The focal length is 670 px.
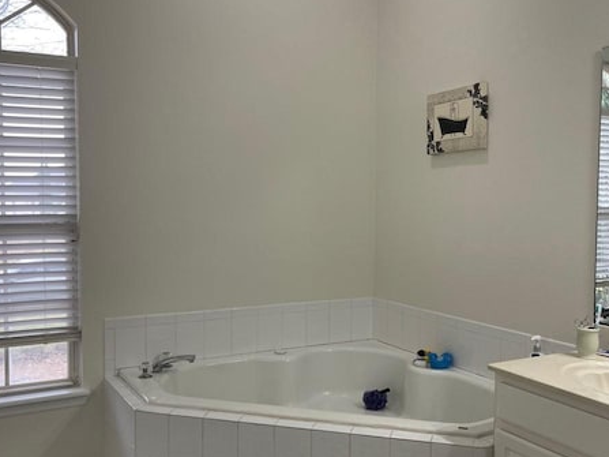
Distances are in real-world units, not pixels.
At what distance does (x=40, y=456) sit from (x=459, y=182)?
2.41 m

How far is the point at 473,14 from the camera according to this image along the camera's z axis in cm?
316

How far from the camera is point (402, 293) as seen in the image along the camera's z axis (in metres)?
3.71

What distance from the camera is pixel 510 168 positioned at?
2.98m

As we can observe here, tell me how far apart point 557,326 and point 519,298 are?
24 cm

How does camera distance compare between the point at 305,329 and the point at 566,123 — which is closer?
the point at 566,123

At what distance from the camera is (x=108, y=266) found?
3256mm

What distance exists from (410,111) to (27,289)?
214 centimetres

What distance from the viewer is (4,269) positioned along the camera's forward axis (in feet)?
10.1

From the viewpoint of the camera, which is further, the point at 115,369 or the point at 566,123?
the point at 115,369

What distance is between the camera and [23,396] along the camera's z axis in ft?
10.2

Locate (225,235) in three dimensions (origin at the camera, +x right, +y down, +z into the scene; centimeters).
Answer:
(-42, 4, 352)

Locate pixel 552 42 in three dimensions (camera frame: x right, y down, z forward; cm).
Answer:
(103, -77, 277)

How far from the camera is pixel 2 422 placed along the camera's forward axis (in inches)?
121

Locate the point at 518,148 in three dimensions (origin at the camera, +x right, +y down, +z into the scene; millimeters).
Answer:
(943, -354, 2934)

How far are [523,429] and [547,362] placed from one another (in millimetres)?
304

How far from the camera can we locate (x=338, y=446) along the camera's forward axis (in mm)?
2532

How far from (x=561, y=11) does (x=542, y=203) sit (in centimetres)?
78

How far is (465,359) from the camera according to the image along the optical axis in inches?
127

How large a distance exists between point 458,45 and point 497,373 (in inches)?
66.8

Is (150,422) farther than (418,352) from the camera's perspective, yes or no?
No
